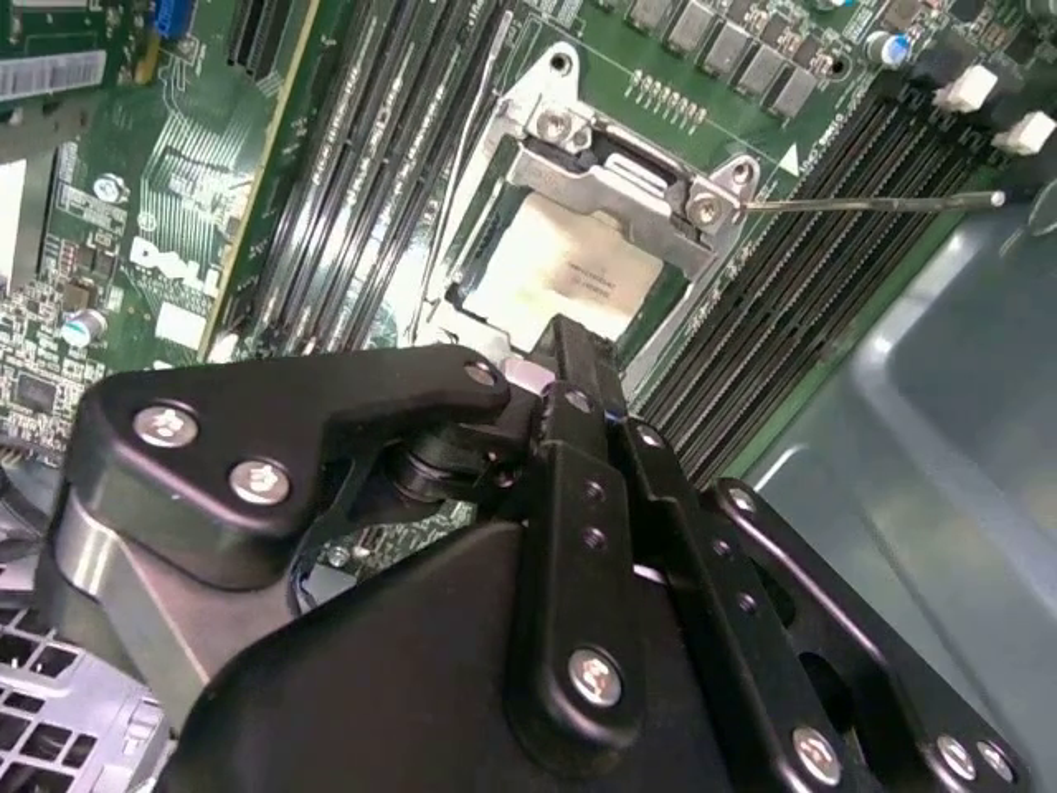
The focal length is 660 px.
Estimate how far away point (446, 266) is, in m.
0.187
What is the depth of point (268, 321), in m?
0.190
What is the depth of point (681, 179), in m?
0.173
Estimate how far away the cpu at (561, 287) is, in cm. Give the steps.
True size ≈ 4.4 cm
Edges: (524, 348), (606, 216)
Size in the image = sqrt((606 - 524)^2 + (348 - 216)^2) = 155 px
Depth = focal length * true size / size in the image = 660 * 4.4 / 155 = 18.7 cm
